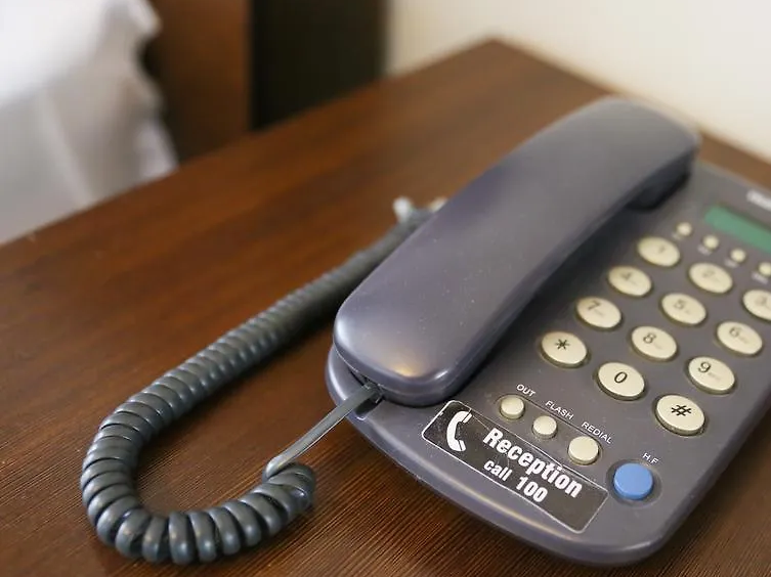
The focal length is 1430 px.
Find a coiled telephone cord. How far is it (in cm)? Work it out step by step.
Pixel: (197, 389)
Endpoints: (118, 548), (410, 207)
Size in the image = √((410 − 118)² + (548 − 207)²) = 449 px
Real size ≈ 15.6 cm
Depth = focal length × real size / size in the image = 1430 × 15.6 / 449 = 49.7 cm
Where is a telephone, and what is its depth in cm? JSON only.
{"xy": [533, 349], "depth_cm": 52.9}
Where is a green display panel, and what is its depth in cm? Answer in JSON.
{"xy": [761, 236], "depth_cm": 59.5}
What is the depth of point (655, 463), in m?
0.497
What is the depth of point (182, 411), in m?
0.518
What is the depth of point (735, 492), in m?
0.532
